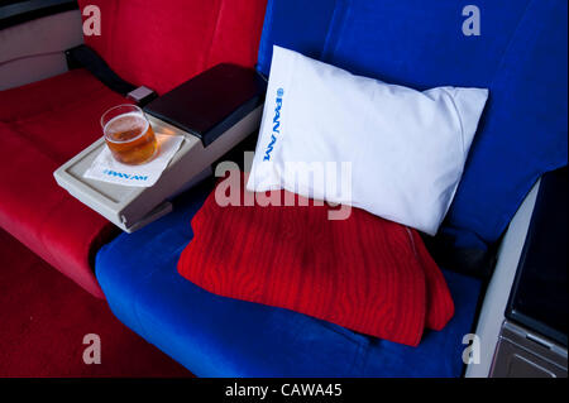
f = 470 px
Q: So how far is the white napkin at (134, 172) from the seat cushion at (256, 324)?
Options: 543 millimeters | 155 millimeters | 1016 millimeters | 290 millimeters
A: 290 millimeters
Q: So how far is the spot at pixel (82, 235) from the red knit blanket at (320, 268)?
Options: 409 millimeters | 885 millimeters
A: 409 millimeters
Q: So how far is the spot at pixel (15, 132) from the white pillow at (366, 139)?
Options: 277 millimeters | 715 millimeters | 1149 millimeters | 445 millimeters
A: 715 millimeters
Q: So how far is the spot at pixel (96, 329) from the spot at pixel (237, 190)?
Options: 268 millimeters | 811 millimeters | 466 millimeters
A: 466 millimeters
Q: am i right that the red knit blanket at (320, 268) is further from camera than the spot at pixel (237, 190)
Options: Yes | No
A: No
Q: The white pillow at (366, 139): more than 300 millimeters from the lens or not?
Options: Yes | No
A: Yes
